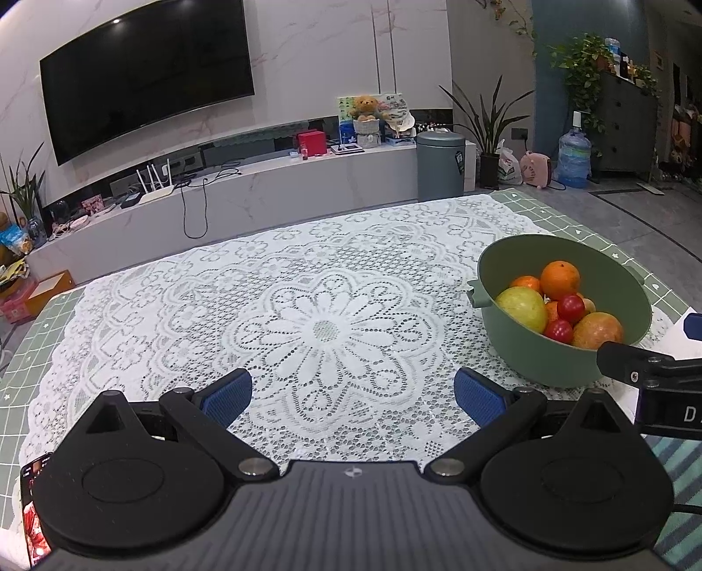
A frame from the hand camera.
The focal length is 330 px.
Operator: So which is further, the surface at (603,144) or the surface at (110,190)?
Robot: surface at (603,144)
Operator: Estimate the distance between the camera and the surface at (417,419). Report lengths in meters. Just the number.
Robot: 0.27
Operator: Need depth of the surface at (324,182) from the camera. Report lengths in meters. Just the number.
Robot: 1.60
